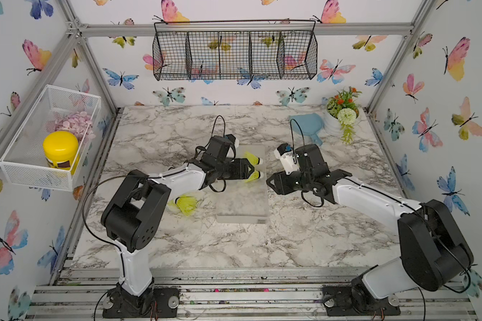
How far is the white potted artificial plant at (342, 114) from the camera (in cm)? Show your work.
Physical span ≈ 12.0 cm
Edges: (326, 113), (359, 115)
Span in the image = √((359 − 326)² + (115 − 113)²) = 33 px
Focal length ≈ 270 px
Depth = focal length × physical span ÷ span in the image = 270 × 12.0 ÷ 33 = 98.2 cm
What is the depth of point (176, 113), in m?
1.226
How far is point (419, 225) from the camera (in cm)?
45.0
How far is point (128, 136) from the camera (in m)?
1.143
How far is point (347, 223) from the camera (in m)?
0.901
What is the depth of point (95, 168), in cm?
109.8
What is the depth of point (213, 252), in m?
0.845
